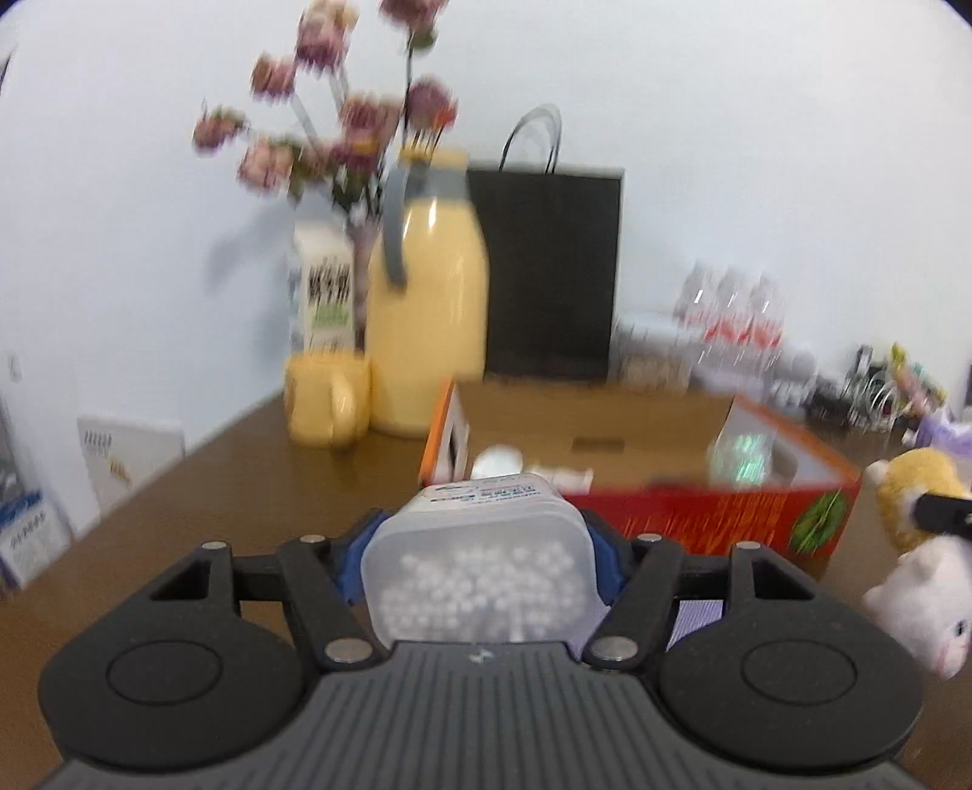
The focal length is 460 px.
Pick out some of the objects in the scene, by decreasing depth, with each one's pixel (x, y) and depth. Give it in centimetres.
1. clear plastic bottle: [692, 310], 65.4 cm
2. clear plastic bottle: [727, 333], 64.4 cm
3. clear plastic bottle: [766, 304], 64.2 cm
4. clear plastic container: [650, 350], 58.2 cm
5. black paper bag: [551, 240], 57.2 cm
6. white milk carton: [320, 257], 52.9 cm
7. dried pink flower: [318, 157], 52.8 cm
8. red cardboard box: [646, 454], 47.5 cm
9. yellow thermos jug: [427, 310], 46.5 cm
10. dried pink flower: [217, 127], 46.3 cm
11. dried pink flower: [431, 107], 45.1 cm
12. dried pink flower: [369, 124], 44.3 cm
13. dried pink flower: [265, 166], 44.1 cm
14. yellow mug: [327, 393], 43.5 cm
15. dried pink flower: [272, 79], 43.1 cm
16. dried pink flower: [322, 45], 36.6 cm
17. clear plastic container: [506, 559], 11.0 cm

